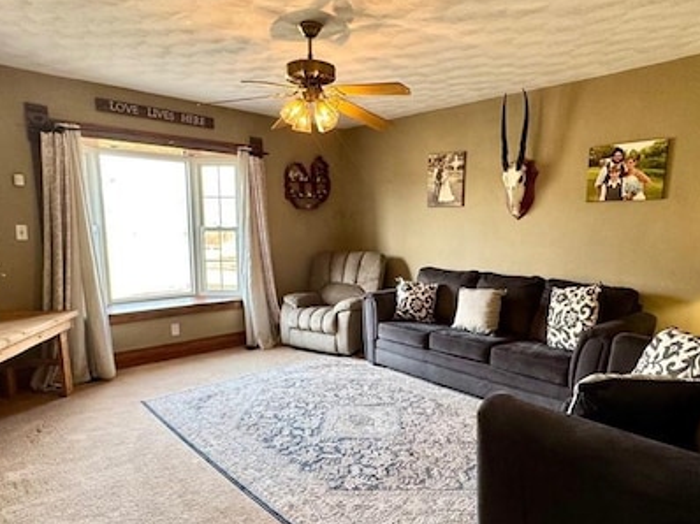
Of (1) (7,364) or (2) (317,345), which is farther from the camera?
(2) (317,345)

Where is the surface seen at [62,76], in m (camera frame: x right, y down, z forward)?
(-2.27, -1.44, 3.73)

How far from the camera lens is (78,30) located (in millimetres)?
2822

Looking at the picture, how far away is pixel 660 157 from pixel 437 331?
6.71ft

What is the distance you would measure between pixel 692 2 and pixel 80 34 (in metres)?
3.40

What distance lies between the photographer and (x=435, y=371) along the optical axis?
363cm

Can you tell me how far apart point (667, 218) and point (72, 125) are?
4582 millimetres

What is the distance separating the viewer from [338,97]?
2840mm

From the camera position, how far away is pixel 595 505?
4.22ft

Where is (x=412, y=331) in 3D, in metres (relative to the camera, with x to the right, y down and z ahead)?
(0.54, 0.62, 3.83)

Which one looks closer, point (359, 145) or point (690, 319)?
point (690, 319)

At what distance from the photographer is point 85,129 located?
383 cm

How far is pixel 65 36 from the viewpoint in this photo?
2904mm

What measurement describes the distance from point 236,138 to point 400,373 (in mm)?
2908

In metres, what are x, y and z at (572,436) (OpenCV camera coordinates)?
(0.70, 0.55, 1.36)

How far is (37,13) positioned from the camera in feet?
8.48

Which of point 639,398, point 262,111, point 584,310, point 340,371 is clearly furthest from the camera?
point 262,111

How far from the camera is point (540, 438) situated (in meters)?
1.41

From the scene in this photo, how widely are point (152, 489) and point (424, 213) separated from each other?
3.66 meters

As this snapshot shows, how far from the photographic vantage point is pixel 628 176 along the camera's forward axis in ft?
11.4

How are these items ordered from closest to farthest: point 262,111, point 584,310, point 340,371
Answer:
point 584,310, point 340,371, point 262,111

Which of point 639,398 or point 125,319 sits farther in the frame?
point 125,319

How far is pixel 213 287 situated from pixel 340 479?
3240 mm
